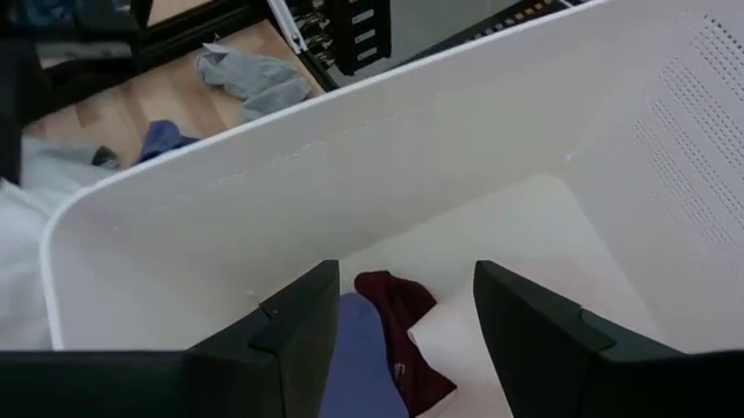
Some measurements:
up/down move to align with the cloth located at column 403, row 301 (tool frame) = 12.3 centimetres down
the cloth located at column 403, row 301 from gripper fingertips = 21.6 centimetres
